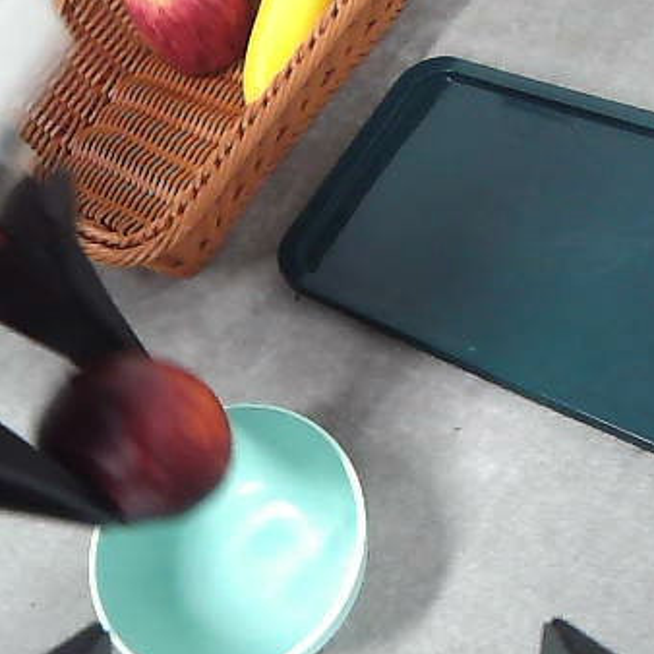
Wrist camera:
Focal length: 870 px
In this shot, the vertical image direction of the teal bowl seen at (240, 562) with respect to the red apple is down.
Horizontal move in the image needed to bring the yellow banana to the wicker basket seen at (173, 142): left.
Measured against the dark tray seen at (600, 248), the yellow banana falls to the left in the image.
The horizontal direction the yellow banana must move in the image to reach the plum is left.
The way the teal bowl seen at (240, 562) must go, vertically in the frame, to land at the wicker basket seen at (173, 142) is up.
